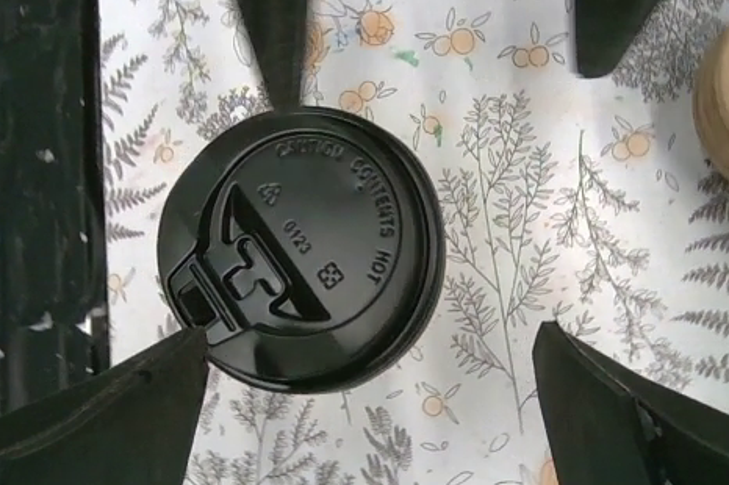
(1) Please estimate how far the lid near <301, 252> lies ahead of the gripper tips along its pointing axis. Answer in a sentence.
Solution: Along where the gripper points, the separation between its tips and the lid near <301, 252> is 3.5 cm.
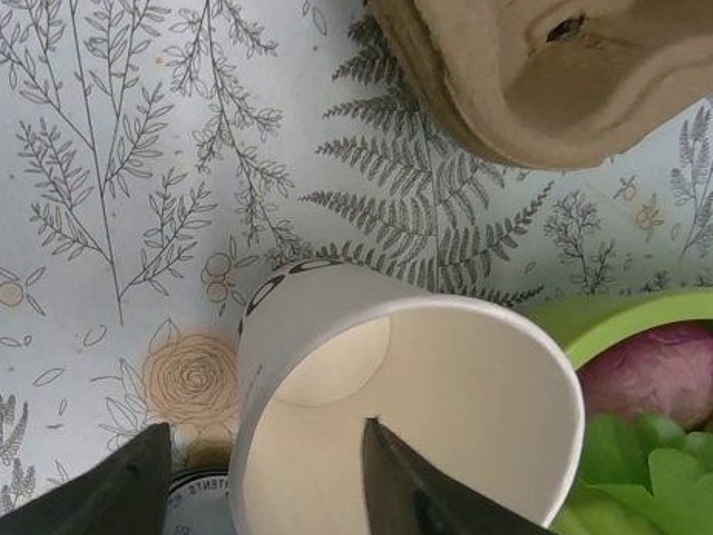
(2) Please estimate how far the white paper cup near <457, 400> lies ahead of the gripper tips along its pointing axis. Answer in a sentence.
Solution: Along where the gripper points, the separation between its tips and the white paper cup near <457, 400> is 3.2 cm.
